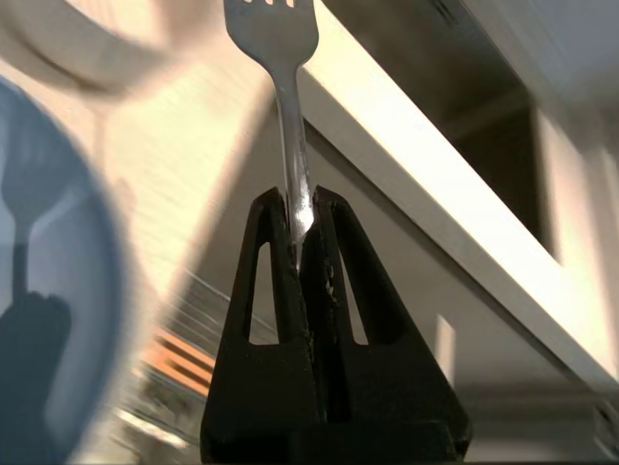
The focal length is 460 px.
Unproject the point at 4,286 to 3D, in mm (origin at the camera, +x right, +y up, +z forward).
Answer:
(-125, -22, 175)

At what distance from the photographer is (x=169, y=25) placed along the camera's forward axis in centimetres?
28.4

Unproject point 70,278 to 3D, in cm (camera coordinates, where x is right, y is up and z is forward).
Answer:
(-10.5, -2.0, 19.1)

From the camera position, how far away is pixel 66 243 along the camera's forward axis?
194 millimetres

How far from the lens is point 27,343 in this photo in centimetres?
17.5

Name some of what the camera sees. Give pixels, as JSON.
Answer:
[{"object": "silver fork", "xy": [274, 30]}, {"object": "bowl", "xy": [83, 43]}]

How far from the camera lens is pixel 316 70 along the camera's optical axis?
16.03 inches

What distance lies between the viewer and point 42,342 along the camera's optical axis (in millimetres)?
178

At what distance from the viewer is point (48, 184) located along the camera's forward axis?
192 millimetres

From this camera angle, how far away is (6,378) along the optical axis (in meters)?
0.167

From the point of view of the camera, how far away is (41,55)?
21.6 cm
